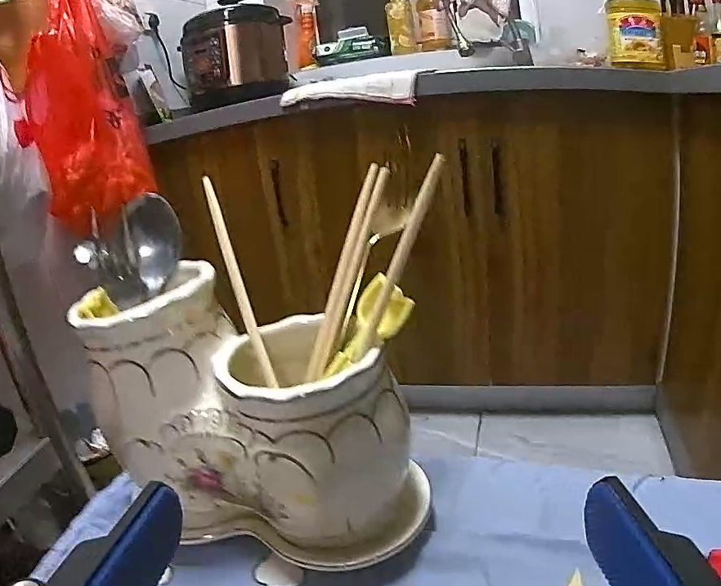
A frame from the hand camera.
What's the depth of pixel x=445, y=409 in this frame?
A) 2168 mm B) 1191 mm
B) 1191 mm
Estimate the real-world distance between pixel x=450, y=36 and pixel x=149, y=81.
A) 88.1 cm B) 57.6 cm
A) 88.1 cm
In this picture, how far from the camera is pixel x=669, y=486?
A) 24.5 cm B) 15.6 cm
A) 24.5 cm
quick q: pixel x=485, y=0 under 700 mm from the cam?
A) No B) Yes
A) No
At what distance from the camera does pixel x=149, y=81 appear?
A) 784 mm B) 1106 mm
B) 1106 mm
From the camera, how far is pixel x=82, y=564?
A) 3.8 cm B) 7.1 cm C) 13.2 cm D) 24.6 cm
B) 7.1 cm
